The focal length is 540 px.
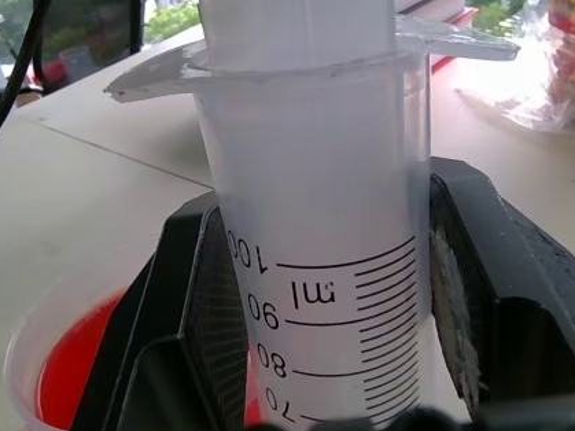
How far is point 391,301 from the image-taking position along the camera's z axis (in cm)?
8.4

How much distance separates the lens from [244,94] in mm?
70

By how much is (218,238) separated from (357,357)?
0.029 m

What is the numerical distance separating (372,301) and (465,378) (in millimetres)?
17

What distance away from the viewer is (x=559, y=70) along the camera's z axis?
38.5 centimetres

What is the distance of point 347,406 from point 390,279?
24 millimetres

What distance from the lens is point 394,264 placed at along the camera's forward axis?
0.082 meters

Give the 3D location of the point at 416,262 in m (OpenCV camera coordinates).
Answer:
(0.020, 0.007, 0.085)

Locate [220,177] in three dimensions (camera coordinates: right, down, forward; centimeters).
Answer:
(-1.0, -0.6, 8.1)

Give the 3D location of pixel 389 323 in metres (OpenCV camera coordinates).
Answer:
(0.016, 0.017, 0.086)

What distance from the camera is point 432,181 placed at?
85 mm

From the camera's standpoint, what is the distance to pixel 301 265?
0.080 meters

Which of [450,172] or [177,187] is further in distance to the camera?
[177,187]

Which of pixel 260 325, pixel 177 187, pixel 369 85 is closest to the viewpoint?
pixel 369 85

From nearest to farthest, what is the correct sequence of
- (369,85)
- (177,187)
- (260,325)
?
(369,85), (260,325), (177,187)

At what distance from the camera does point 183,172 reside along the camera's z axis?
44.1cm

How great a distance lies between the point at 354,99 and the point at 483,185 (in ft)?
0.085

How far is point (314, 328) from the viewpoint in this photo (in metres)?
0.084

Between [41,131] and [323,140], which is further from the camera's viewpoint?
[41,131]

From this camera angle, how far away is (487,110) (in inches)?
18.31

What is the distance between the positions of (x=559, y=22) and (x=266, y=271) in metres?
0.371
